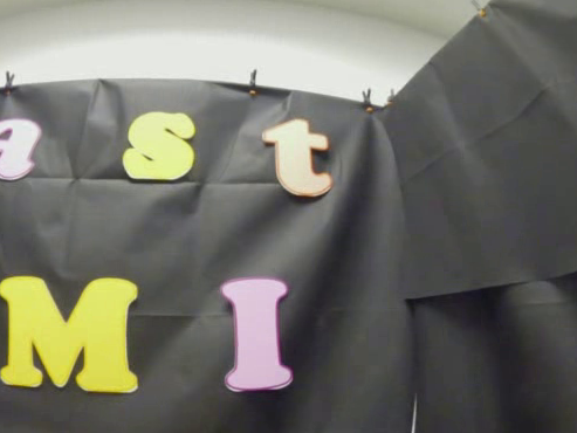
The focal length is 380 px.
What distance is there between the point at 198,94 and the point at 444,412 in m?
1.21

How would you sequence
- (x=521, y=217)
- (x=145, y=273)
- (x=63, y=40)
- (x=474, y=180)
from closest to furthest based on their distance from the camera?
(x=521, y=217) < (x=474, y=180) < (x=145, y=273) < (x=63, y=40)

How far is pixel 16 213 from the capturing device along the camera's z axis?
81.1 centimetres

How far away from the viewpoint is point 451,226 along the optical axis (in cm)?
84.1

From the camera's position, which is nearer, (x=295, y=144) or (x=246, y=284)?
(x=246, y=284)

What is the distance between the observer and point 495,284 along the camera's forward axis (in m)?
0.69

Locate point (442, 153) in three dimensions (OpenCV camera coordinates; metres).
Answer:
(0.390, -0.195, 0.887)

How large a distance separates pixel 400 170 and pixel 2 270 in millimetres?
1114

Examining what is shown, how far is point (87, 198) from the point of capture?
34.83 inches

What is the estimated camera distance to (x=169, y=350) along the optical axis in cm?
79.5

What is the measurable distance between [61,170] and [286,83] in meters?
0.77

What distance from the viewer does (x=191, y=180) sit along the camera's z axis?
0.98 metres

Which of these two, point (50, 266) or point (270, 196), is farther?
point (270, 196)

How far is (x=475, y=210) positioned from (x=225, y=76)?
87.6 cm

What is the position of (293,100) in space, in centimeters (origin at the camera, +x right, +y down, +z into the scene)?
(2.7, -43.1, 115.9)

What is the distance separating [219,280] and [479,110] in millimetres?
791

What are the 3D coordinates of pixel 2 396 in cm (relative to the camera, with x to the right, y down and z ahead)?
(-68.5, 46.7, 61.1)

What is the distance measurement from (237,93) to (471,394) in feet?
3.76

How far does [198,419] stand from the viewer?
0.73m

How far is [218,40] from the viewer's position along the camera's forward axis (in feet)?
4.07

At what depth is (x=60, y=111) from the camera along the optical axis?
95.8 centimetres

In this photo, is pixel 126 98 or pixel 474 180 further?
pixel 126 98

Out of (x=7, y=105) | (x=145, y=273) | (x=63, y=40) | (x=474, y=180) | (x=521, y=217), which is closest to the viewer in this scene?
(x=521, y=217)
